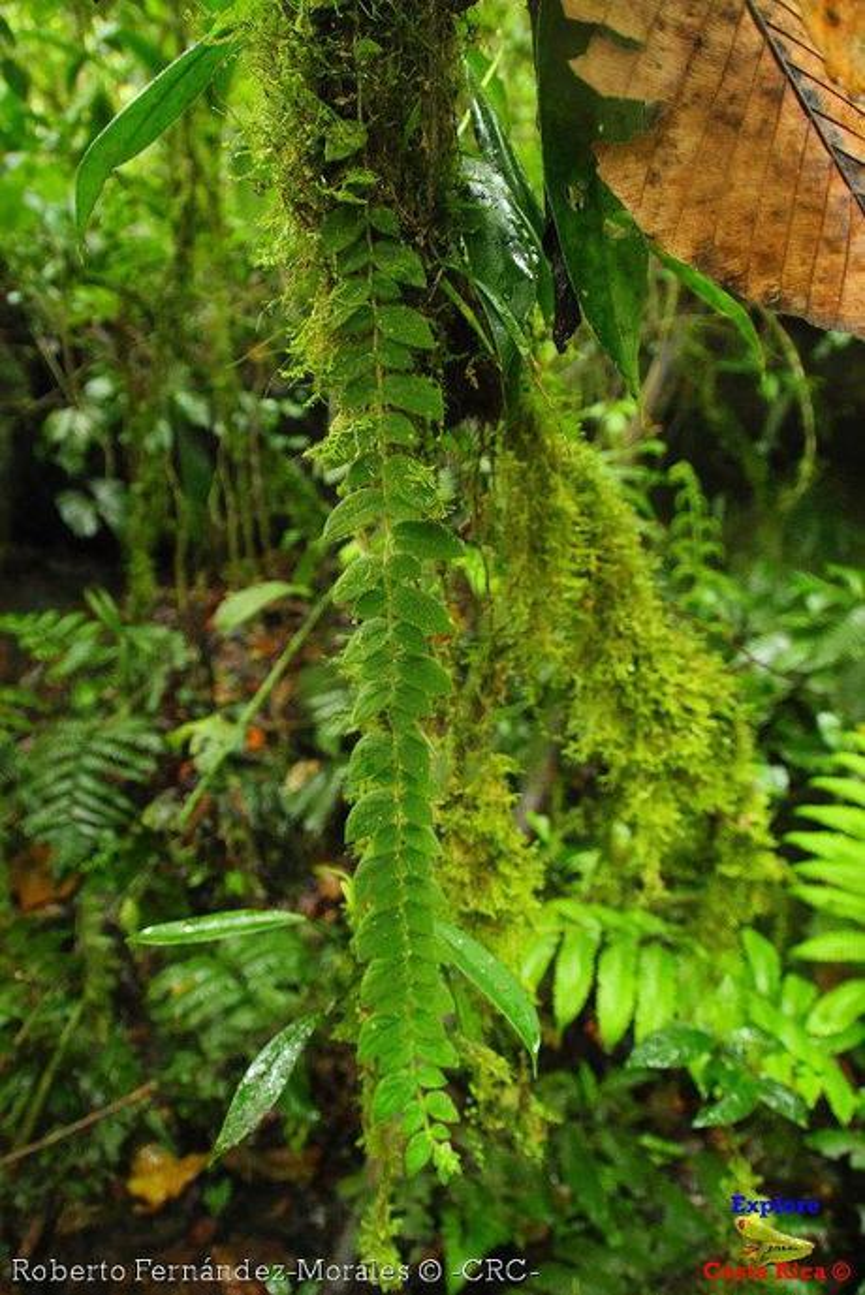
**The dead leaf at <162, 1175> width? Tell me briefly.**
Something like 50 millimetres.

**Tell me how long the fern frond at <392, 664> is, end to end. Answer in a sentence.**
It's about 376 millimetres long.

**Which one is closer to the lens, the broad green leaf at <145, 121> or the dead leaf at <162, 1175>, in this image? Answer in a sentence.**
That's the broad green leaf.

